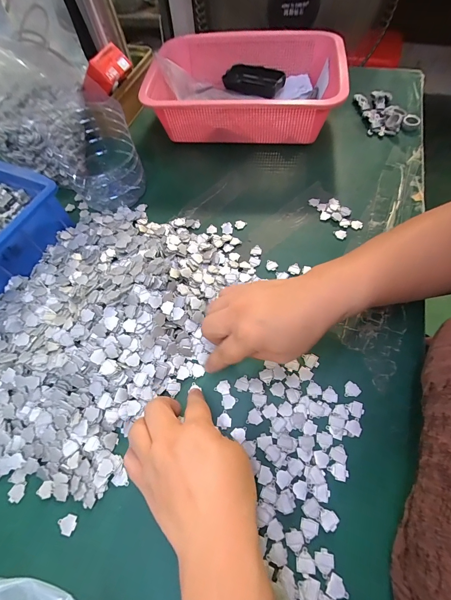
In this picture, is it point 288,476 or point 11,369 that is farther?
point 11,369

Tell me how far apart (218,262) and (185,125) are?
25.1 cm

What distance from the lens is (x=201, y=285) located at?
1.081 ft

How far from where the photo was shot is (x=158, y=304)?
11.75 inches

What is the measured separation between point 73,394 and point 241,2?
0.718 meters

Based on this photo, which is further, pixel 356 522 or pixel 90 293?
pixel 90 293

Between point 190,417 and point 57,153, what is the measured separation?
0.431 m

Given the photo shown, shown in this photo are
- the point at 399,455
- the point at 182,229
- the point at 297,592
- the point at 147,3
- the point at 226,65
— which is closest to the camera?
the point at 297,592

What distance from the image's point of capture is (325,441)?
0.260 m

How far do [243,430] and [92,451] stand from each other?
14.1 cm

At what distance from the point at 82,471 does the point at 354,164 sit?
0.521 metres

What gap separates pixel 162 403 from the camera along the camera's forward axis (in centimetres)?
23.6

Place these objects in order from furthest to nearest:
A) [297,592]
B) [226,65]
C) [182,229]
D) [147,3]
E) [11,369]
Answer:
[147,3], [226,65], [182,229], [11,369], [297,592]

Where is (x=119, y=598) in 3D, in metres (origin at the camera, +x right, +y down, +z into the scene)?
(-0.085, 0.240, 0.229)

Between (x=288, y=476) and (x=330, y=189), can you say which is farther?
(x=330, y=189)

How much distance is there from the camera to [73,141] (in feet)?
1.445

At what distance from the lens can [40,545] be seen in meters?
0.238

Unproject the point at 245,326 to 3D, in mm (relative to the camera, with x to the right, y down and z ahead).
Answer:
(17, 22, 233)

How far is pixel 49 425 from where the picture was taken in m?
0.268

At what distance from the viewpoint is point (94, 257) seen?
36.0 centimetres

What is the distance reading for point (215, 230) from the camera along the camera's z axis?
1.291ft

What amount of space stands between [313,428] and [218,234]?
0.856 ft

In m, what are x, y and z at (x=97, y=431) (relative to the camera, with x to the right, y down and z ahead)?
(-0.120, 0.123, 0.268)
